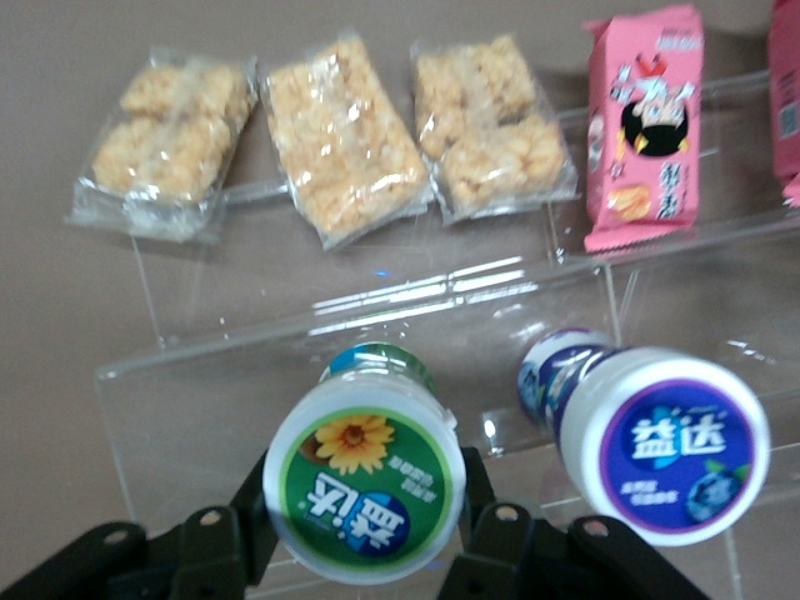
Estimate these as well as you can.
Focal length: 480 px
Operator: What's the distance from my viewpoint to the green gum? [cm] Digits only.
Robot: 12.6
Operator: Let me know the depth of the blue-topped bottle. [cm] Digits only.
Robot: 13.3
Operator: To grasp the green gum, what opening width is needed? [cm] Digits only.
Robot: 5.4
